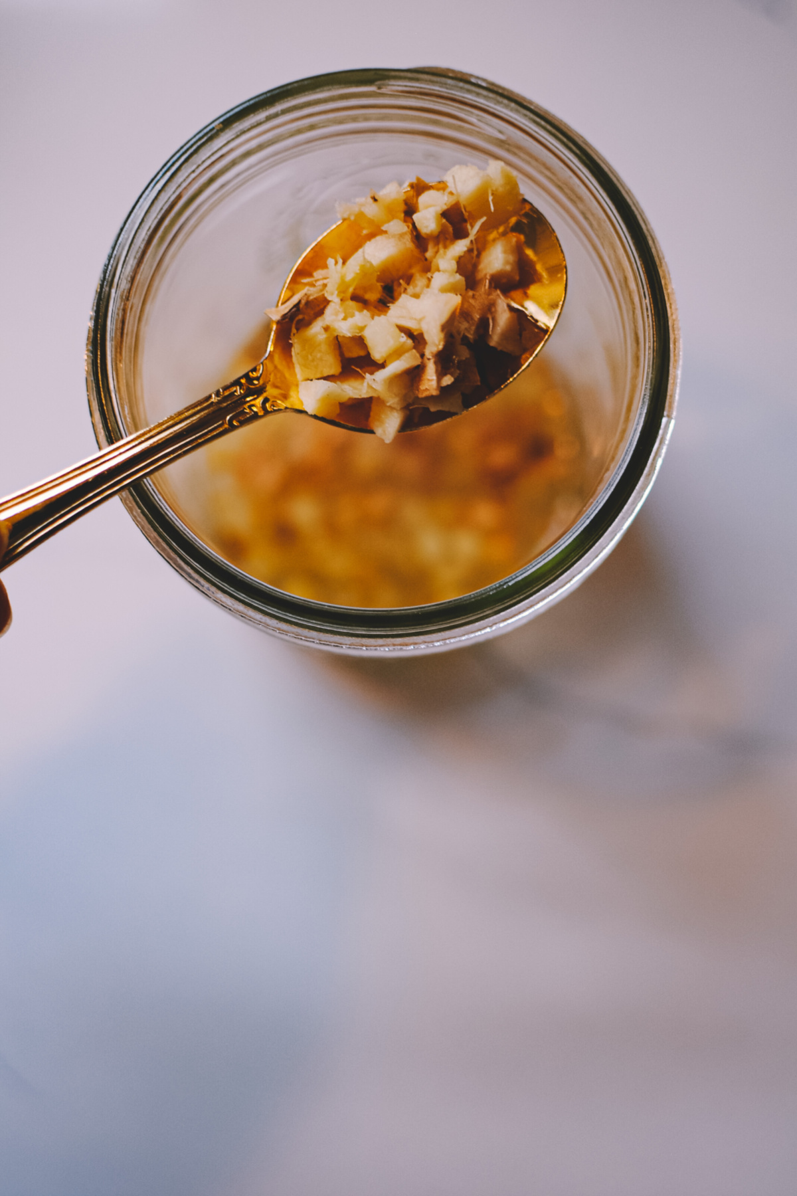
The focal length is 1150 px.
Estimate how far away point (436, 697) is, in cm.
20.5
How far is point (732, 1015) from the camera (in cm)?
20.5
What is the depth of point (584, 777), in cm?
20.5
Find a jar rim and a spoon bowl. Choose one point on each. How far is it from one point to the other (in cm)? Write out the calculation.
Jar rim: at (487, 598), depth ≈ 16.6 cm
Spoon bowl: at (493, 363), depth ≈ 17.6 cm
Offset in the image plane ≈ 3.6 cm
Depth offset = 17.6 - 16.6 = 1.0 cm
Straight-line distance = √(offset in the image plane² + depth offset²) = √(3.6² + 1.0²) = 3.7 cm
